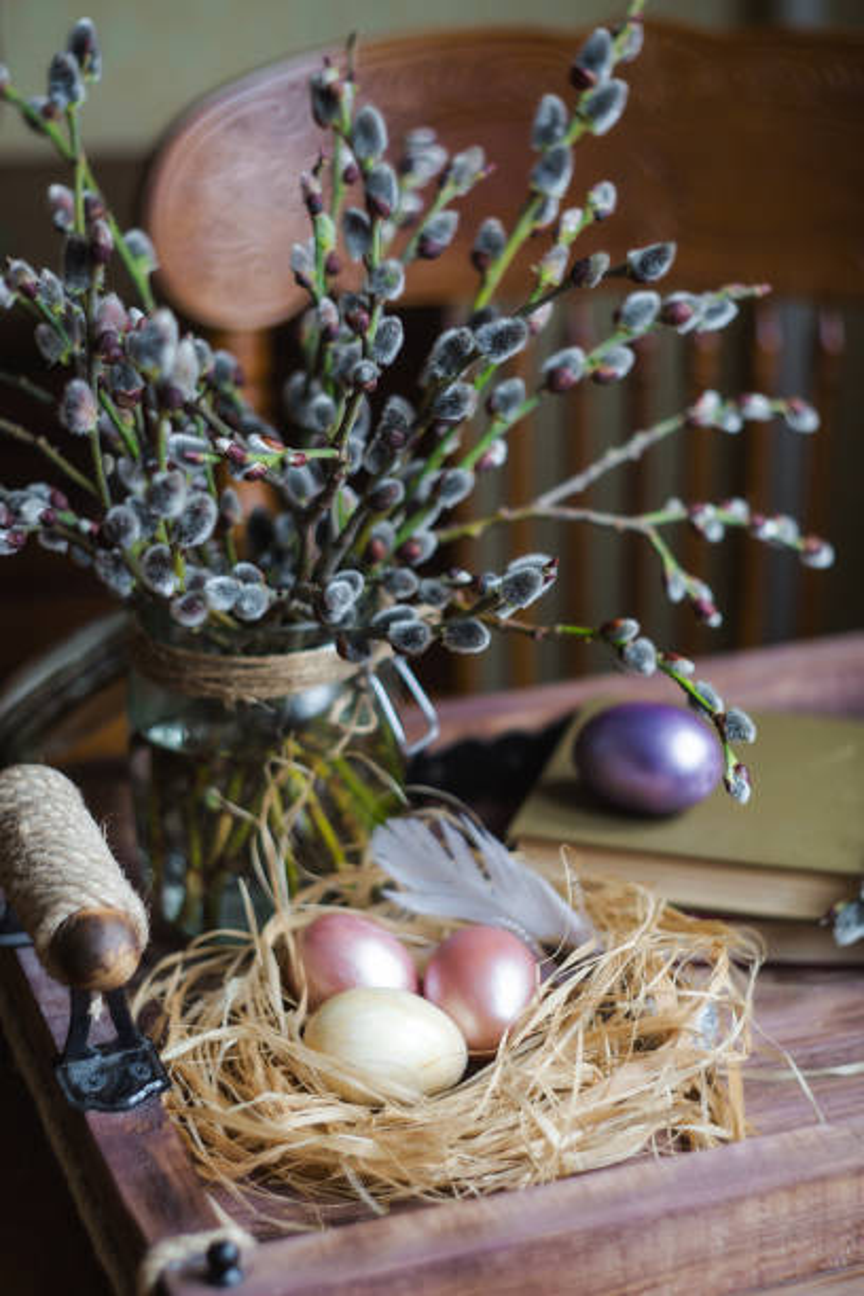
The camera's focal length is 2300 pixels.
the white feather broader than 0.017 metres
Reply YES or NO.
Answer:
YES
Length of the golden egg at (386,1045) (longest side) in m? Reply in plain English.
Answer:
I make the golden egg at (386,1045) about 0.055 metres.
What's your best estimate of how long the dry straw is in m? Reply in plain English.
Answer:
I'd say 0.194 metres.
